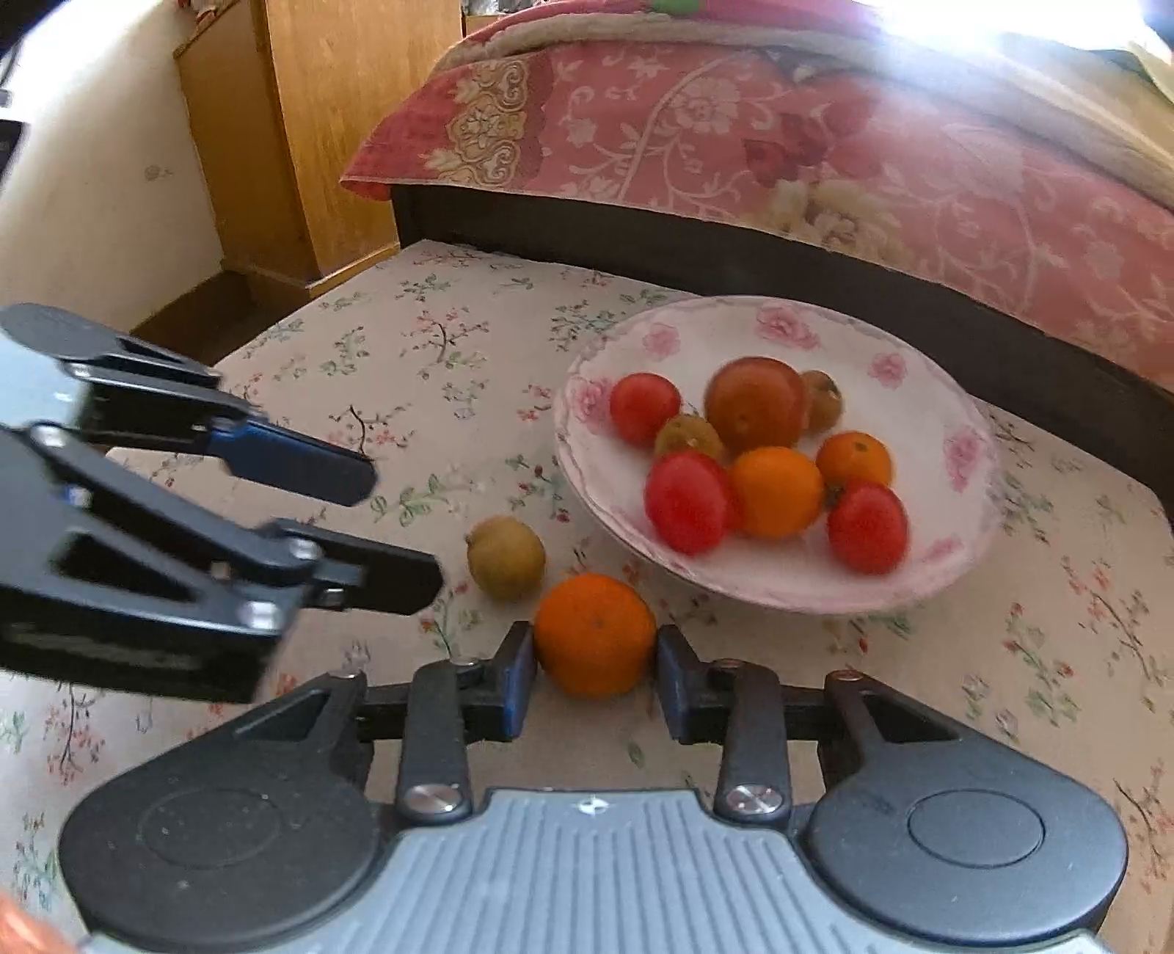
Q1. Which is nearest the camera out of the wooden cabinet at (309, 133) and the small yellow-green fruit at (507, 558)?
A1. The small yellow-green fruit.

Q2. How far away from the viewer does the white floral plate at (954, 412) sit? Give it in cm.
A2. 20 cm.

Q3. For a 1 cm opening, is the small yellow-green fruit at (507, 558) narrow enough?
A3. Nope.

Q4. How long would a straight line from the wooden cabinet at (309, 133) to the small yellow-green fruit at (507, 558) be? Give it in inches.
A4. 30 in.

